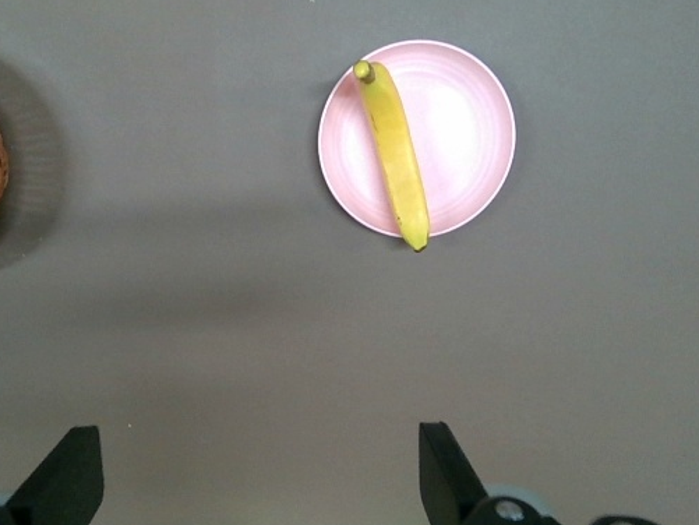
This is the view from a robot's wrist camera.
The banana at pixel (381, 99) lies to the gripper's right.
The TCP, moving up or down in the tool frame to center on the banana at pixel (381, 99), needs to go 14 centimeters up.
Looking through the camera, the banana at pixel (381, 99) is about 50 centimeters away.
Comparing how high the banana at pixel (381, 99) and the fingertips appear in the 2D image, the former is higher.
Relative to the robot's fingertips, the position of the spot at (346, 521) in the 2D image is lower.
